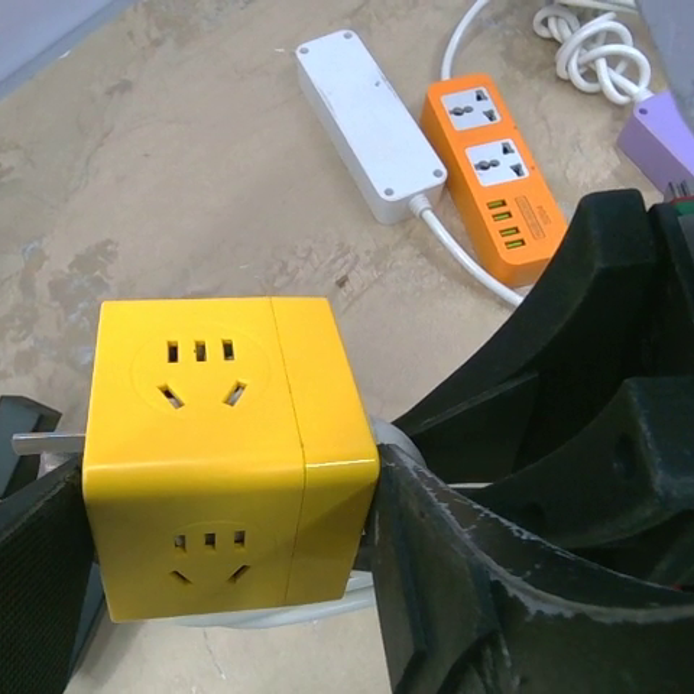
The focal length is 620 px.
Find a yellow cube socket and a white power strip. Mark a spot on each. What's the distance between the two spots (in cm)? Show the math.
Yellow cube socket: pixel (229, 451), depth ≈ 12.2 cm
White power strip: pixel (395, 166), depth ≈ 41.9 cm
Offset in the image plane ≈ 17.0 cm
Depth offset = 41.9 − 12.2 = 29.7 cm
Distance = √(offset in the image plane² + depth offset²) = √(17.0² + 29.7²) = 34.2 cm
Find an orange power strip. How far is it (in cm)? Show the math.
Position in the image: (498, 187)
Opposite edges: (453, 198), (533, 158)
Size in pixels = √((533 − 453)² + (198 − 158)²) = 89 px
Actual size ≈ 5.7 cm
Distance from the camera = focal length × actual size / size in pixels = 620 × 5.7 / 89 = 39.7 cm
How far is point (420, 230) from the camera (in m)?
0.435
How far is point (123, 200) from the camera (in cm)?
46.4
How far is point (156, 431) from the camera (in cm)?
12.4
